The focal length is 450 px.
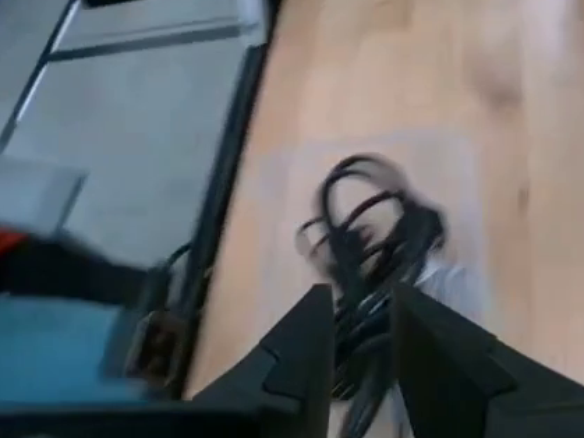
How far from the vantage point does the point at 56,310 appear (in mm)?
685

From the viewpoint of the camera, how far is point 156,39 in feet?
6.986

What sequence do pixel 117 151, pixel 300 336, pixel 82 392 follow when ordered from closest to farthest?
pixel 300 336
pixel 82 392
pixel 117 151

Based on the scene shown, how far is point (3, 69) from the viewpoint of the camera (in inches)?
96.69

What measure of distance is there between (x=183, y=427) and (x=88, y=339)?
2.198 feet

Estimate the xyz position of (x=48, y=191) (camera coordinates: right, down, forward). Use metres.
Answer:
(-0.317, -0.035, 0.609)

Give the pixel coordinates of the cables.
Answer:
(368, 235)

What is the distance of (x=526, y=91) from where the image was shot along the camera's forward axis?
0.357 metres

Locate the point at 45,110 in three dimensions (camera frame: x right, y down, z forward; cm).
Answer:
(-113.0, -49.6, 215.0)

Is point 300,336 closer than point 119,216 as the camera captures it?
Yes

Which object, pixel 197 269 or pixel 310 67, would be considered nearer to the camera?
pixel 197 269

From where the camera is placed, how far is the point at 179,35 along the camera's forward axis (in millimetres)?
2084

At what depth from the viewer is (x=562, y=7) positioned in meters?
0.384

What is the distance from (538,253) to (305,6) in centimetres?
37.1

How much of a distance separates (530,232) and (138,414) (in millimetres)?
323

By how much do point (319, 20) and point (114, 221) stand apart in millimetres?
1361

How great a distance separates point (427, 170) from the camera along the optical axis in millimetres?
354

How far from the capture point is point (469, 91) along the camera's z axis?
37.7cm
